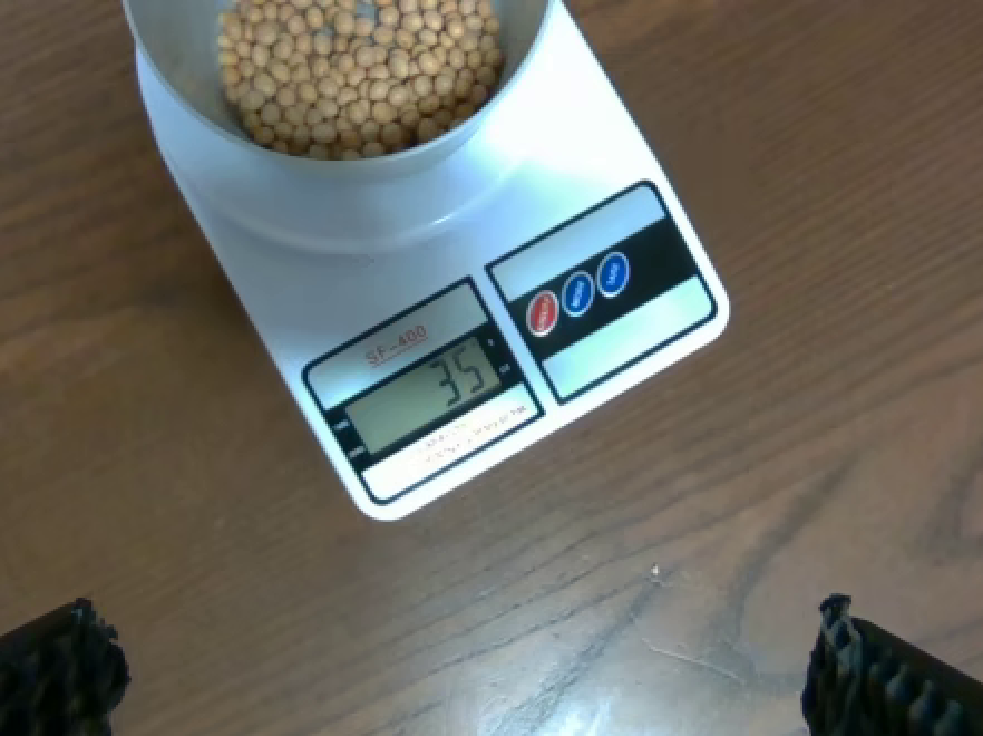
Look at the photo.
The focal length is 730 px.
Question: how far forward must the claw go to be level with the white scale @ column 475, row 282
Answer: 173 mm

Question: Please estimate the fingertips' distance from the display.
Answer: 162 mm

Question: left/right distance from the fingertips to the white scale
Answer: 2 mm to the right

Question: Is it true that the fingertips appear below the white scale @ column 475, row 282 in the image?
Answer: yes

